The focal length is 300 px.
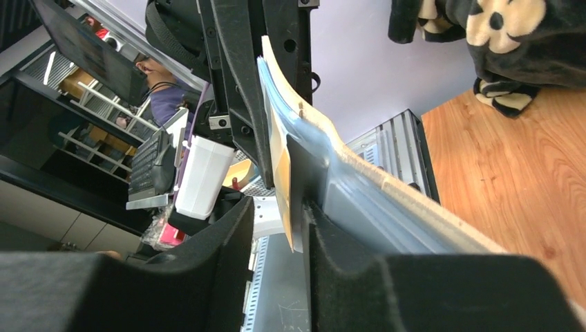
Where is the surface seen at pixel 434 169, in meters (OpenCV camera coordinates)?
(0.268, 0.010, 0.552)

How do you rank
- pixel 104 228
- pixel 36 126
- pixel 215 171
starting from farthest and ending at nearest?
1. pixel 36 126
2. pixel 104 228
3. pixel 215 171

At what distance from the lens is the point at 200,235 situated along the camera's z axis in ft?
0.307

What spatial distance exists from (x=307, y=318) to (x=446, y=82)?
564mm

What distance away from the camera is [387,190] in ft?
0.296

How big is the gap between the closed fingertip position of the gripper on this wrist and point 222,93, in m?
0.109

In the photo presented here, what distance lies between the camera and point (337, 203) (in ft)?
0.351

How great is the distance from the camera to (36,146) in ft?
12.811

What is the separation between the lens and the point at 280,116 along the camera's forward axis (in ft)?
0.390

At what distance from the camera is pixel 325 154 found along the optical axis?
0.359 ft

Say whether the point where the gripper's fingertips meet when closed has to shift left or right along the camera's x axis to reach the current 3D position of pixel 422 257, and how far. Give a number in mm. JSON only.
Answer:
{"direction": "right", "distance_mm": 21}

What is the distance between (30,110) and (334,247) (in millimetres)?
5068

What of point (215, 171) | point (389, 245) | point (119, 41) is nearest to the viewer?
point (389, 245)

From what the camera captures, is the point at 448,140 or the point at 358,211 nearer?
the point at 358,211

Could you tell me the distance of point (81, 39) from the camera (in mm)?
519

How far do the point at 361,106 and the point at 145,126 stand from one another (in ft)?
13.098

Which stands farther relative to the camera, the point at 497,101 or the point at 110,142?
the point at 110,142

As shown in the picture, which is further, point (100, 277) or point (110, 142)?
point (110, 142)

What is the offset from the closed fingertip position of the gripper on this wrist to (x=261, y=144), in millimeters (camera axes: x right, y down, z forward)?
(-9, -30, 8)

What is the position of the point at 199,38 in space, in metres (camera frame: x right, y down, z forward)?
(-0.079, -0.109, 0.257)

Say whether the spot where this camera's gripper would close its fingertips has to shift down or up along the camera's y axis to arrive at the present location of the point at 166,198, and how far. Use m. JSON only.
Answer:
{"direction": "down", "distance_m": 0.045}

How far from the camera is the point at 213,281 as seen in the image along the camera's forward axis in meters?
0.069

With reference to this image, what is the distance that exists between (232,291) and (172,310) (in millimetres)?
38

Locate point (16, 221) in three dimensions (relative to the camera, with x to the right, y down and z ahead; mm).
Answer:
(-3185, 669, 3434)

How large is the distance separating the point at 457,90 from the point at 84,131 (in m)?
4.692

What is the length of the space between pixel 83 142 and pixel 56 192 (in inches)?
41.09

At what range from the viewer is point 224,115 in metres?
0.220
